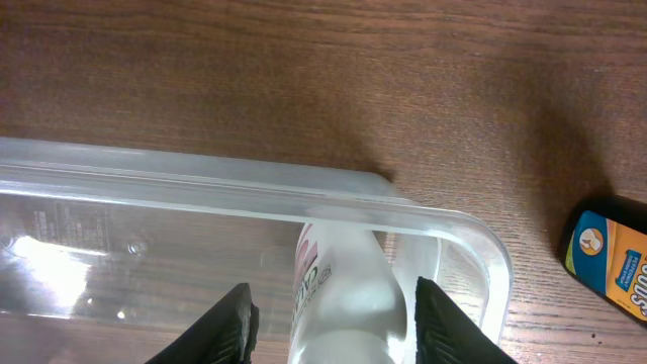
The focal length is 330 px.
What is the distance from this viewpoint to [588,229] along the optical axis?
0.170 m

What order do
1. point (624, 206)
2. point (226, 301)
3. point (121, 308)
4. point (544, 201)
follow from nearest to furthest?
1. point (226, 301)
2. point (624, 206)
3. point (544, 201)
4. point (121, 308)

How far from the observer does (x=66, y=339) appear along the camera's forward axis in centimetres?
21.4

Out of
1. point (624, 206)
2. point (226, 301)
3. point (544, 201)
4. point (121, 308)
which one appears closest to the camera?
point (226, 301)

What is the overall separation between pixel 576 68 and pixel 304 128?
0.147 m

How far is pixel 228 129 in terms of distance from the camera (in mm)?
182

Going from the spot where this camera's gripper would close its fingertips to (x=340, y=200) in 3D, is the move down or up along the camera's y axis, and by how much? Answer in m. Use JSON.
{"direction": "up", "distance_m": 0.029}

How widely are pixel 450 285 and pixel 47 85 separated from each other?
25.8 cm

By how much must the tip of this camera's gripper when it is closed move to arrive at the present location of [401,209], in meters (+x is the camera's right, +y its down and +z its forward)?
(0.022, -0.027, -0.006)

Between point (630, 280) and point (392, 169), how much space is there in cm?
11.7

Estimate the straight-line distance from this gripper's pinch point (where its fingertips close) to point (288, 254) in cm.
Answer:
10.4

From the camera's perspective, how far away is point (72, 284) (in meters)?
0.205

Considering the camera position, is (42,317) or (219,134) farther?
(42,317)

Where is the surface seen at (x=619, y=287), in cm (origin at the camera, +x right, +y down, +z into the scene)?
(13.8, 4.9, 15.0)

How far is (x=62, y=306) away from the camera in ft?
0.684

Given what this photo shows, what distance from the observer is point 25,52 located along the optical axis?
0.174m

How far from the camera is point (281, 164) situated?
0.607 feet

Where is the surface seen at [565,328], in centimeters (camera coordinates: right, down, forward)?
(15.5, 9.3, 20.6)

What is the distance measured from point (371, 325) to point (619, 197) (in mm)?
181

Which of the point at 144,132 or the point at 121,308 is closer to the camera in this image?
the point at 144,132

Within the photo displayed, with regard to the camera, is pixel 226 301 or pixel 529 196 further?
pixel 529 196

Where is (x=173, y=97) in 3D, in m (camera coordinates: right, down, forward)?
(-0.080, -0.045, 0.178)

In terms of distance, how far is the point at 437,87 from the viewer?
0.174 meters

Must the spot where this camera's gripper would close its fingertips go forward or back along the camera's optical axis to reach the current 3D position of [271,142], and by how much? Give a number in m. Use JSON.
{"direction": "forward", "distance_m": 0.088}

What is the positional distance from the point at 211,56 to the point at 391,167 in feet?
0.375

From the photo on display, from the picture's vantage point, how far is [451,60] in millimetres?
171

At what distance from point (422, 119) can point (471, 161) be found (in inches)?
1.46
